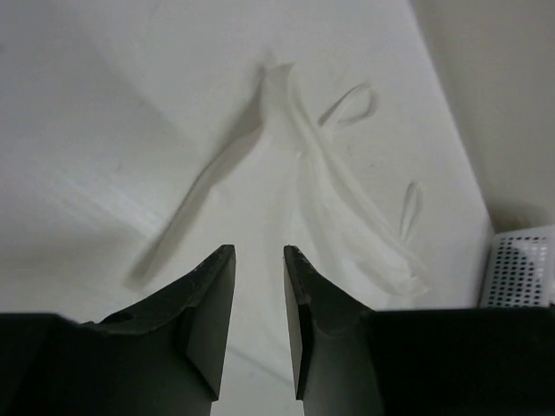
- Measure the spot at (412, 105) to the spot at (9, 151), straight line. Use cm. Round it. Reply in plain English.
- Between the spot at (412, 105) and the spot at (9, 151), the distance is 40 cm.
- what's the gap in depth from the spot at (9, 151) to the spot at (412, 105)
Use cm. Round it. Reply in plain English.
- The offset in depth of the spot at (412, 105) relative to the spot at (9, 151) is 28 cm.
- what is distance of the spot at (282, 68) to the camera
Use cm. Round it. Reply in plain English.
- The estimated depth of the spot at (282, 68) from the camera is 25 cm.
- How far away does the spot at (484, 200) sit from the point where this was shot? Use cm. Round it. Reply in plain English.
- Measured from the camera, the spot at (484, 200) is 68 cm away.
- Need depth of the spot at (211, 306) from the camera. Use cm. Round it. Reply in plain English.
- Along the camera's viewing axis, the spot at (211, 306) is 11 cm out.
